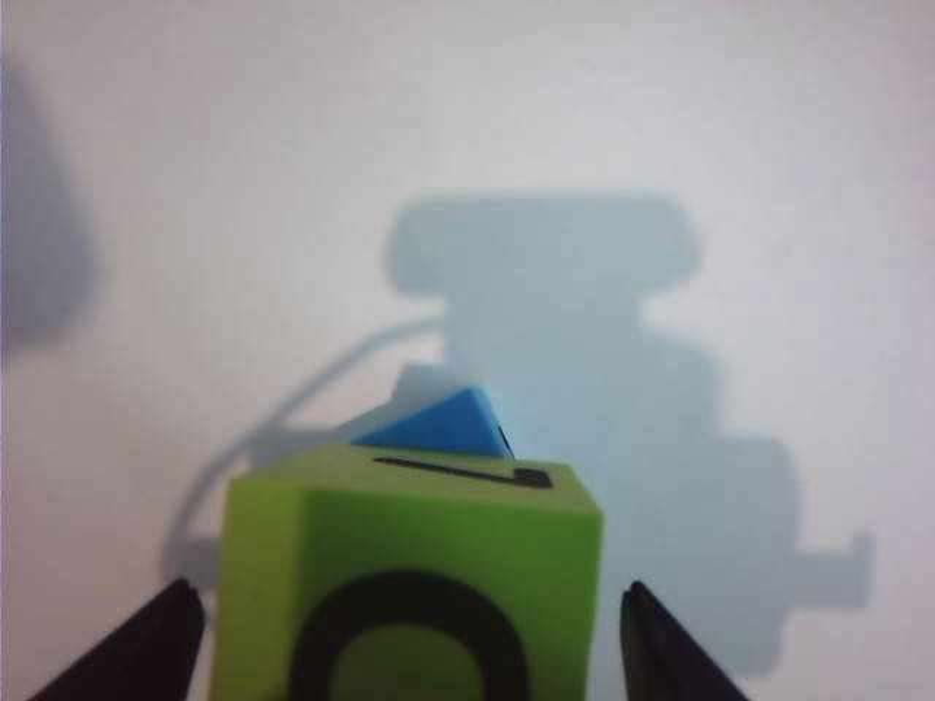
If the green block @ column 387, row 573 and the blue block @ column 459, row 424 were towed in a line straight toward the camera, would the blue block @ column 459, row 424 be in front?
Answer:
no
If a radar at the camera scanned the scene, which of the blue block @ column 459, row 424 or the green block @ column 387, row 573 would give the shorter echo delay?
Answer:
the green block
